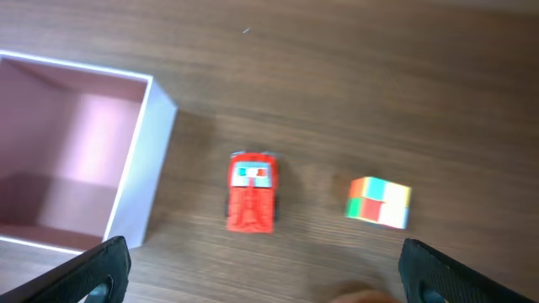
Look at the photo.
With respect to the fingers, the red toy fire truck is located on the left.
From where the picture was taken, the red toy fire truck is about 0.297 metres away.
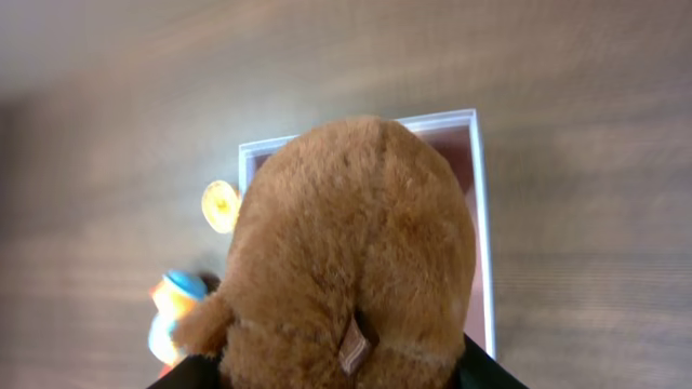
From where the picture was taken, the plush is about 0.072 metres away.
